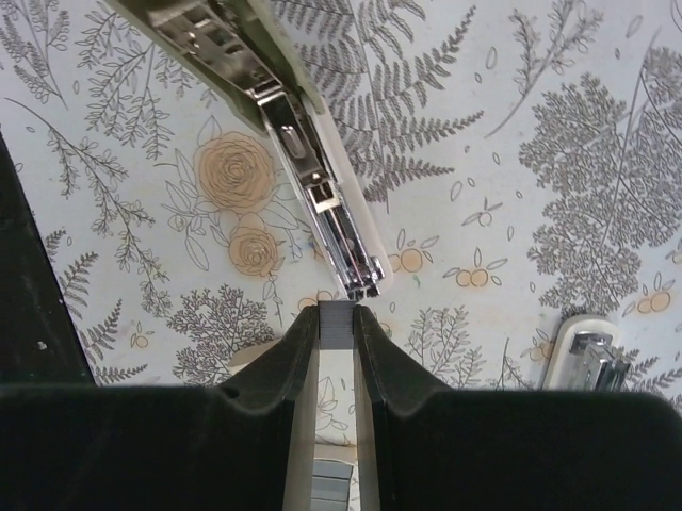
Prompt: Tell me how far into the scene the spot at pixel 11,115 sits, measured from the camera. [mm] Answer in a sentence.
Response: The spot at pixel 11,115 sits about 202 mm away.

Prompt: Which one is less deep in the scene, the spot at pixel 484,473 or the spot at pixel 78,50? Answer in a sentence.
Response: The closer one is the spot at pixel 484,473.

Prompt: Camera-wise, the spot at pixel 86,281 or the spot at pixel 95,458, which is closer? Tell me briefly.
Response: The spot at pixel 95,458.

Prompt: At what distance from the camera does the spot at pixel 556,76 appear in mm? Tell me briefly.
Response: About 183 mm.

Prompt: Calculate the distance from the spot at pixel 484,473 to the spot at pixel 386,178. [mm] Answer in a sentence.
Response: That's roughly 182 mm.

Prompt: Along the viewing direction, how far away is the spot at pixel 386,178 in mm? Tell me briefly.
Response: Close to 203 mm.

